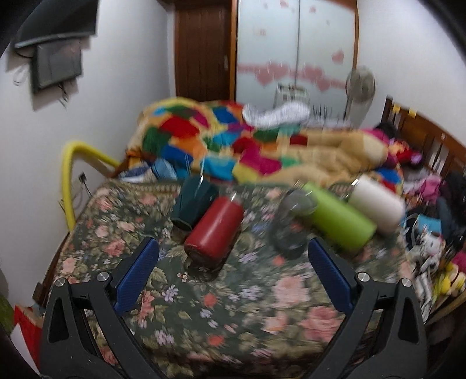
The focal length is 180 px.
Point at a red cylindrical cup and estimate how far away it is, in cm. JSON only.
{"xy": [211, 238], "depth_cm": 24.5}
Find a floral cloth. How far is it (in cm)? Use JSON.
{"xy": [262, 313], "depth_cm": 20.1}
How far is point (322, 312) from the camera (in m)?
0.191
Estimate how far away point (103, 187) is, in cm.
48.4
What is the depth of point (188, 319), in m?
0.192
